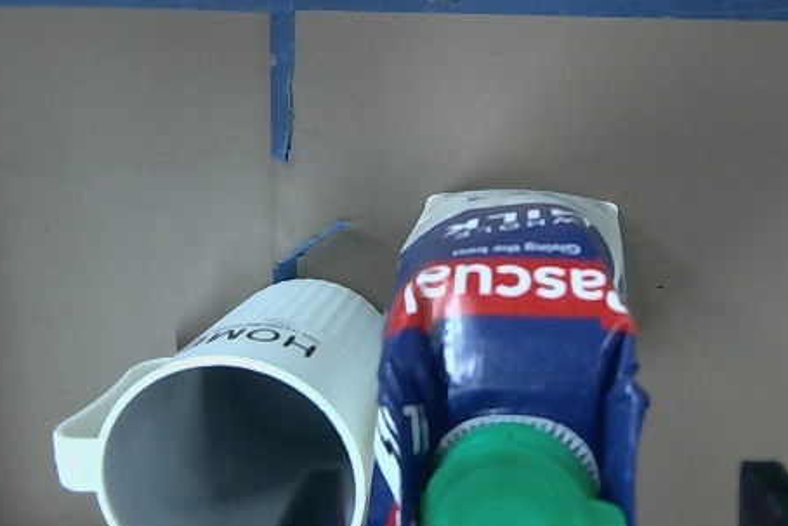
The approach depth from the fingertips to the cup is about 5in.
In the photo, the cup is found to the left of the gripper.
